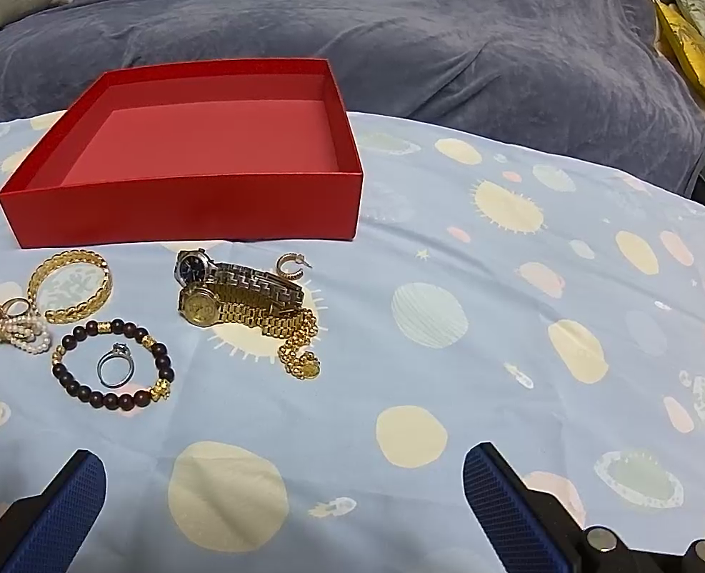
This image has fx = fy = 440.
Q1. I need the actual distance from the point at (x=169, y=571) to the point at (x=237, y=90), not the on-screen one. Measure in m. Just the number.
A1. 0.433

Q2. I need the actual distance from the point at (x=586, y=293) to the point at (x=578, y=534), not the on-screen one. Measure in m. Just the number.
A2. 0.260

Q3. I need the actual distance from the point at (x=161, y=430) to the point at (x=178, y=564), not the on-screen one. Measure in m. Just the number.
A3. 0.064

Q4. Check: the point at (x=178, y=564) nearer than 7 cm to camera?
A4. no

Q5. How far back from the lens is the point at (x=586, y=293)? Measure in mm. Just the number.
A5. 292

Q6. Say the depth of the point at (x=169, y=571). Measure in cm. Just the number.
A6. 13.6

